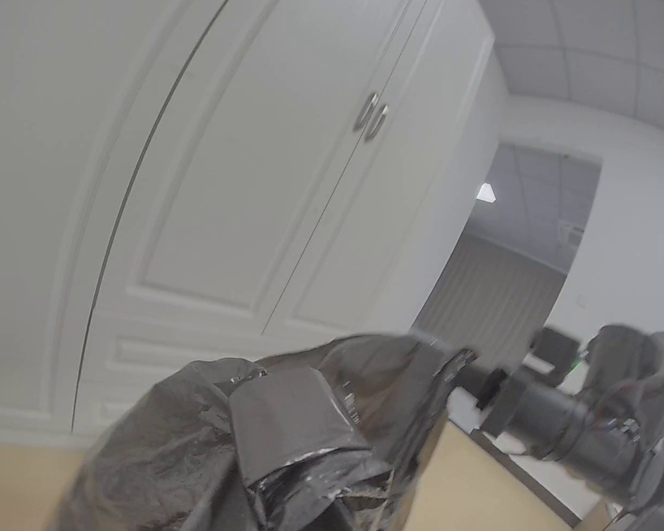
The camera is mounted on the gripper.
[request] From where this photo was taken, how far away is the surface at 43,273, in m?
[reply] Roughly 0.298 meters.
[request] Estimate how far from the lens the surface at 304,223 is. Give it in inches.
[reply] Roughly 24.8 inches.
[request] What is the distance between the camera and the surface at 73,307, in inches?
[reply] Roughly 13.7 inches.
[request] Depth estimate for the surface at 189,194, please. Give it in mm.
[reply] Roughly 438 millimeters.
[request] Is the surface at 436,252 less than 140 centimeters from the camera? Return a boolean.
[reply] False
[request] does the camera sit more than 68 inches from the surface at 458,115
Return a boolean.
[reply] False
